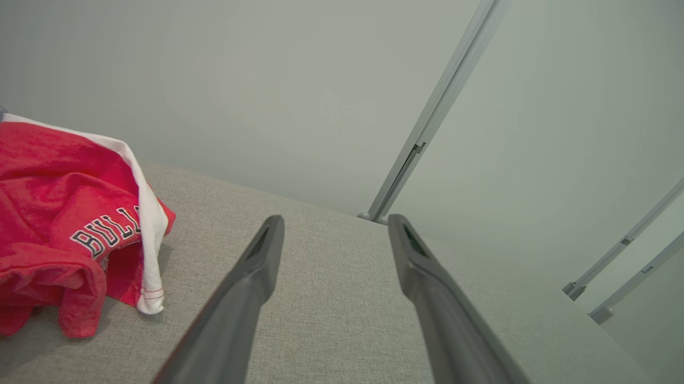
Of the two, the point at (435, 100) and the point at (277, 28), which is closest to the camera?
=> the point at (277, 28)
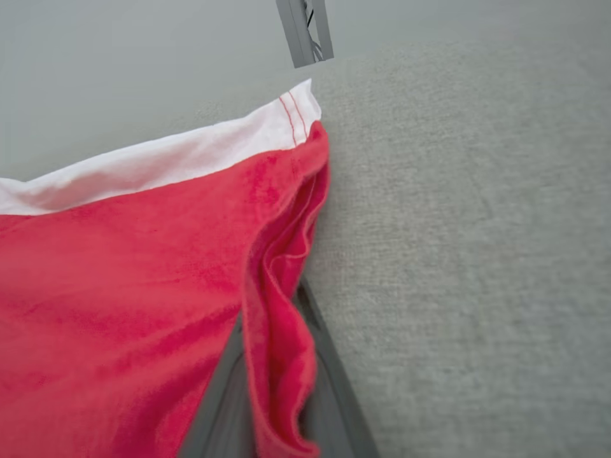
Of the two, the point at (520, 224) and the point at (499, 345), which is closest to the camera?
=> the point at (499, 345)
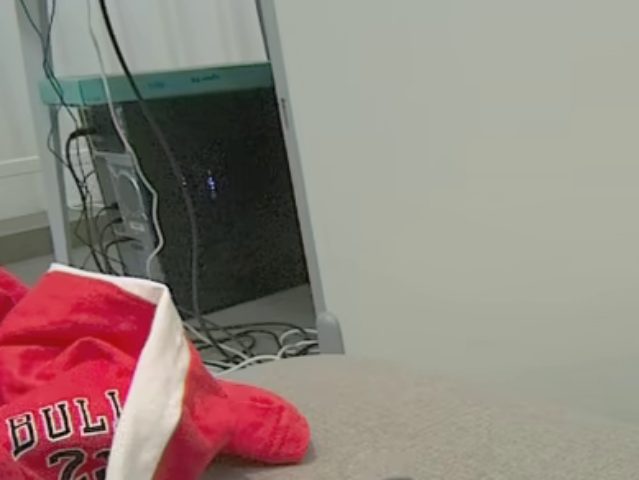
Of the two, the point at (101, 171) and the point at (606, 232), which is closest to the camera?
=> the point at (606, 232)
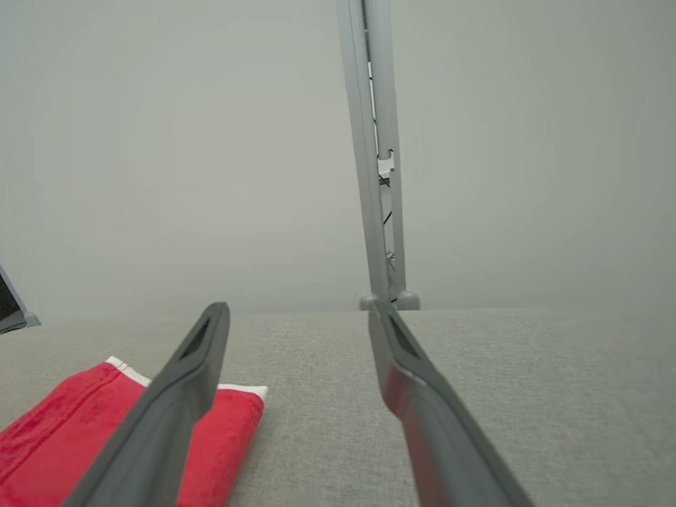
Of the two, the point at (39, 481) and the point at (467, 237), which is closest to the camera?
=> the point at (39, 481)
